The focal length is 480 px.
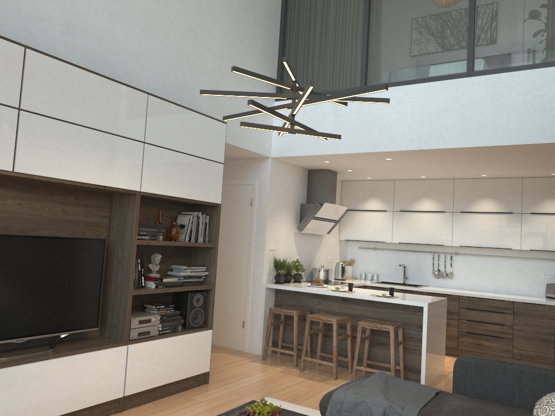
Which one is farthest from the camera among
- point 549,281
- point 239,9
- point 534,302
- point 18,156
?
point 549,281

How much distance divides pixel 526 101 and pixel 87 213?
3984mm

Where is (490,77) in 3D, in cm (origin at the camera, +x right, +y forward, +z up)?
(206, 464, 126)

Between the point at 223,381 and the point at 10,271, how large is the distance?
2291mm

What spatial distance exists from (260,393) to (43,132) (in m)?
2.82

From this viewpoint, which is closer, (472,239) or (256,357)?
(256,357)

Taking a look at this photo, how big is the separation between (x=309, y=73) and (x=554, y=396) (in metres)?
4.23

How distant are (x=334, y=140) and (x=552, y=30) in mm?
2330

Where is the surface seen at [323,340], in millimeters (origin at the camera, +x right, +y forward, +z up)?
(537, 5571, -1542)

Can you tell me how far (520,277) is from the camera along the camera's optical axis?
6483mm

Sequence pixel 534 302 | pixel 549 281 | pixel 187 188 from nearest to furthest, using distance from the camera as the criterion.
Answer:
1. pixel 187 188
2. pixel 534 302
3. pixel 549 281

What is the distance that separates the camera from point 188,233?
173 inches

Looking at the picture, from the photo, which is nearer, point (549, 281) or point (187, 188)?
point (187, 188)

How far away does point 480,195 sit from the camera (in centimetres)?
655

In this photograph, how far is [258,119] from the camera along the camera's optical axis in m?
5.70

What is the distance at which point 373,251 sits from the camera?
25.0 feet

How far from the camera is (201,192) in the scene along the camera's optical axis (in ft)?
14.3

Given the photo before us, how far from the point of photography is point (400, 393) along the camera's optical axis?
3.12 meters

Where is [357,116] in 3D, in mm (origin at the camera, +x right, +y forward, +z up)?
(891, 5359, 1018)

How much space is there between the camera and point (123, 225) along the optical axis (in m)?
3.81

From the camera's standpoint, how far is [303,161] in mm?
6104

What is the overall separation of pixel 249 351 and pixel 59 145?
360 cm

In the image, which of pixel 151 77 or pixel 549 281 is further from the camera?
pixel 549 281
